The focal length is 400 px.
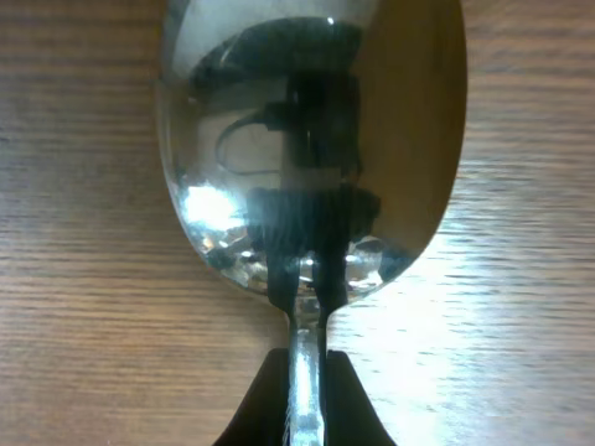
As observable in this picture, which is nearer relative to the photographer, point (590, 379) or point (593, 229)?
point (593, 229)

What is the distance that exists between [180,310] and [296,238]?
0.047 m

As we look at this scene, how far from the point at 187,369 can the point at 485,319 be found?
7.9 cm

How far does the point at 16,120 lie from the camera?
0.076 metres

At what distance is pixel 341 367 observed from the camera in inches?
3.19

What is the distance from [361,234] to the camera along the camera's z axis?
6.7 cm

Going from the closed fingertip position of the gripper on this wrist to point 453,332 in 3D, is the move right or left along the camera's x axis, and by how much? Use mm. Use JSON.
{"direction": "right", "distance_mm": 38}

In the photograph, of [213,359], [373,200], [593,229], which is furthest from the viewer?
[213,359]

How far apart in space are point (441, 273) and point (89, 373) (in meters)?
0.097

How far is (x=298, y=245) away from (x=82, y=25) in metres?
0.052

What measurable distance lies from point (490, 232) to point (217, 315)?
0.216 ft

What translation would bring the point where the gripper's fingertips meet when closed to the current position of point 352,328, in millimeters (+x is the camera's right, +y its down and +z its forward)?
(12, -8, 5)

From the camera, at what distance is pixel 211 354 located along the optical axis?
106 millimetres

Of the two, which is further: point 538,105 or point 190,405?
point 190,405

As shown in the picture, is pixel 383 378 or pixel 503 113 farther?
pixel 383 378

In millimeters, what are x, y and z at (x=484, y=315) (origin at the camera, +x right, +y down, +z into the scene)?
(46, 23, 98)

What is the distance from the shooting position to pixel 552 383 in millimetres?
110

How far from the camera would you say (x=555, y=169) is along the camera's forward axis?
79mm

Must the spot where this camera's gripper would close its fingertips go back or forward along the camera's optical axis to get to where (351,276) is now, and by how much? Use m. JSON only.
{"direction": "back", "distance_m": 0.024}

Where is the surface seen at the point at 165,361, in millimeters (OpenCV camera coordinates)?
(-35, 37, 107)

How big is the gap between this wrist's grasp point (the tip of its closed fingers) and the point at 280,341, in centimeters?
1.1

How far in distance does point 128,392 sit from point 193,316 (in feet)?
0.120

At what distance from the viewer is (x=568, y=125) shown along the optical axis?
74mm

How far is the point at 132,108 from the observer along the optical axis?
74 millimetres

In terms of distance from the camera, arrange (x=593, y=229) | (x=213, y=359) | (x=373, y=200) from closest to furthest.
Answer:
(x=373, y=200)
(x=593, y=229)
(x=213, y=359)

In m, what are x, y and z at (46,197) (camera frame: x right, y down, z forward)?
(-0.052, -0.005, 0.084)

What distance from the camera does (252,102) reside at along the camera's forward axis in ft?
0.190
